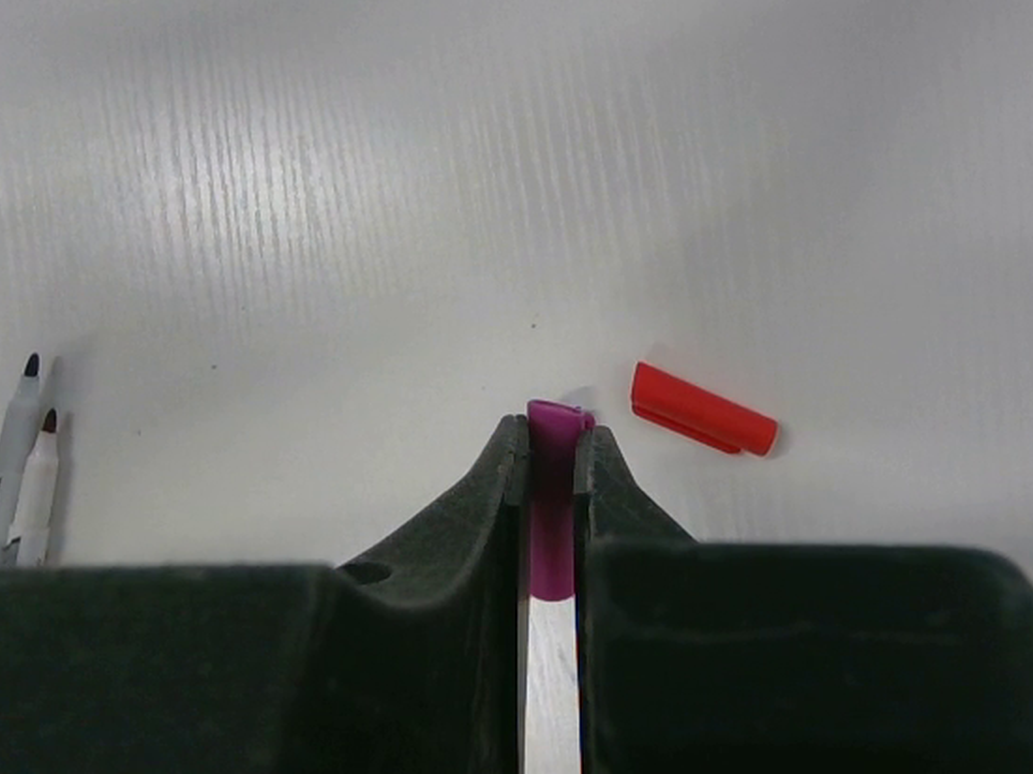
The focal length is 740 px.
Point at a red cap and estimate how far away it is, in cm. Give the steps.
Pixel: (664, 398)
Edge pixels: (632, 385), (772, 446)
Apparent span = √((772 - 632)² + (446 - 385)²) = 153 px
Actual span ≈ 4.1 cm
Depth = focal length × actual span / apparent span = 740 × 4.1 / 153 = 19.8 cm
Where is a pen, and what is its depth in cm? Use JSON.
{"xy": [23, 413], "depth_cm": 22.4}
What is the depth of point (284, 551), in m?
0.219
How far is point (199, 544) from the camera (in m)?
0.221
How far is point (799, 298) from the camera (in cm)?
20.6
